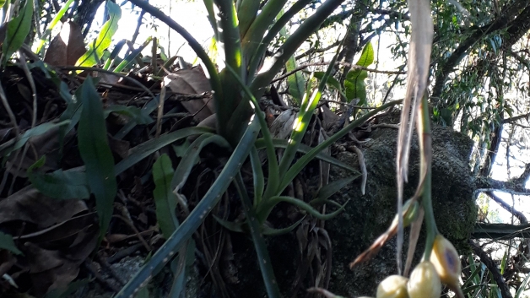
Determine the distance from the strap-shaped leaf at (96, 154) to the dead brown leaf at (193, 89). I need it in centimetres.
23.1 centimetres
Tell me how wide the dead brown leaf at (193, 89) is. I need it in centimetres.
4.9 centimetres
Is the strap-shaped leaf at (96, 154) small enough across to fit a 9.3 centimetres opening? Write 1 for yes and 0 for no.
1
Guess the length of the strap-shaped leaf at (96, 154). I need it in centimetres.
19.4 centimetres
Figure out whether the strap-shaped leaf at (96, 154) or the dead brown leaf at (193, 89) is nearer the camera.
the strap-shaped leaf
